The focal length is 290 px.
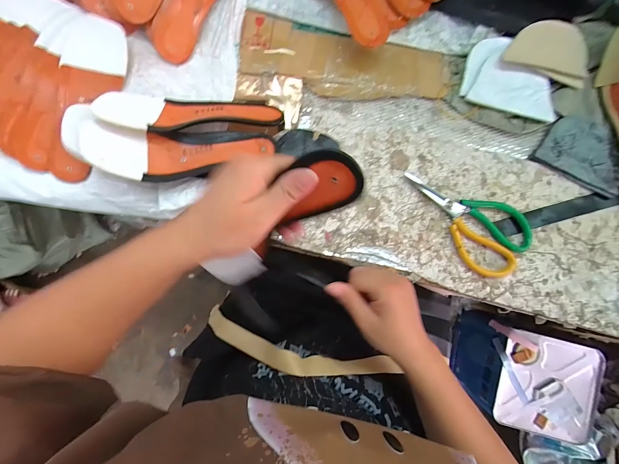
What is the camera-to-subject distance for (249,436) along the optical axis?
22.1 cm

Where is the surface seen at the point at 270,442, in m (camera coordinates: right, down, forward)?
(-0.029, 0.158, 0.216)

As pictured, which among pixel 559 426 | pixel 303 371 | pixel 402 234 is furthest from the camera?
pixel 559 426

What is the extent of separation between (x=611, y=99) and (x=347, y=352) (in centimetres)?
54.9

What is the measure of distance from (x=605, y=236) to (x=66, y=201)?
785 mm

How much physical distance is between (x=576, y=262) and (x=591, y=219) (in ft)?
0.225

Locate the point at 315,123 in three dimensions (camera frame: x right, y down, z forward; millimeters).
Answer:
(10, -168, 443)

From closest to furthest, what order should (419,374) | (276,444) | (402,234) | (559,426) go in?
(276,444), (419,374), (402,234), (559,426)

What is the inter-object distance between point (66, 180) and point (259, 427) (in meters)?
0.428

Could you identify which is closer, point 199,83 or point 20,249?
point 199,83

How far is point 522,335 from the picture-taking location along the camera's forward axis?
767mm

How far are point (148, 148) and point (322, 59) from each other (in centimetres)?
29.0

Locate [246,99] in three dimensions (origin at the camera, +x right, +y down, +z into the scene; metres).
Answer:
(-0.096, -0.203, 0.442)

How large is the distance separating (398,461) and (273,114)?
0.423m

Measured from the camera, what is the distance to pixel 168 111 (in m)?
0.414

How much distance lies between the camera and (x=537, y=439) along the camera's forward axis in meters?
0.843

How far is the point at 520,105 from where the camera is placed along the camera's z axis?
427mm

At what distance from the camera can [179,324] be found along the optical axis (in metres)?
1.072

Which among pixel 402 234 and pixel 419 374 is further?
pixel 402 234

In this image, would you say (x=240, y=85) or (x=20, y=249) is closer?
(x=240, y=85)

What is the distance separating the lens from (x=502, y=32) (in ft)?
1.479

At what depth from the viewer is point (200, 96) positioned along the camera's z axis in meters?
0.439

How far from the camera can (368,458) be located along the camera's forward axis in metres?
0.223
